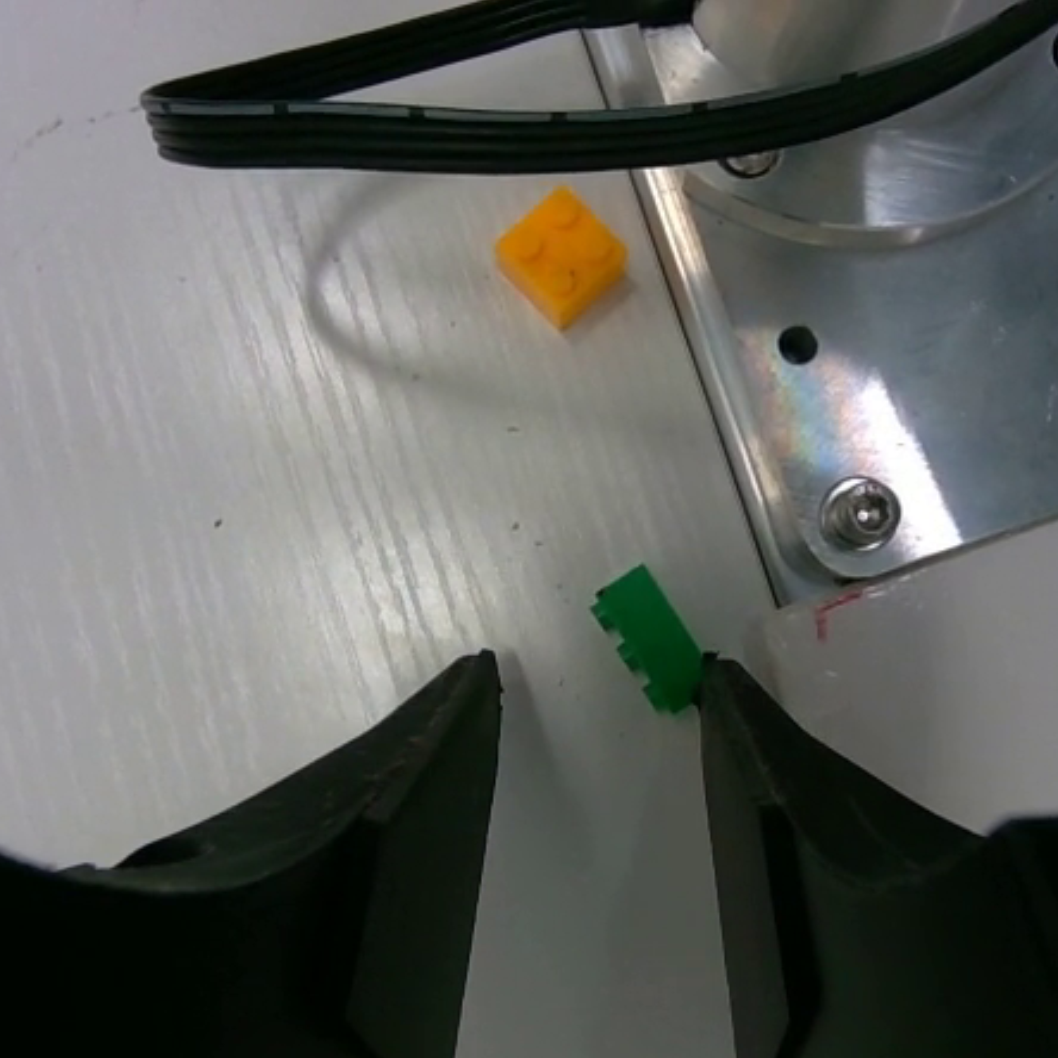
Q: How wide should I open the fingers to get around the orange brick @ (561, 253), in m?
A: 0.018 metres
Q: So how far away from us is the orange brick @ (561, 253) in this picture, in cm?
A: 15.5 centimetres
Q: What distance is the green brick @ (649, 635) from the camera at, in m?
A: 0.156 metres
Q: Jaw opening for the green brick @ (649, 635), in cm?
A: 1.2 centimetres
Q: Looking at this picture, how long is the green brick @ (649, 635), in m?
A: 0.025 metres
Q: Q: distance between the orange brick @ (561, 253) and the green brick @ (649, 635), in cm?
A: 6.5 centimetres
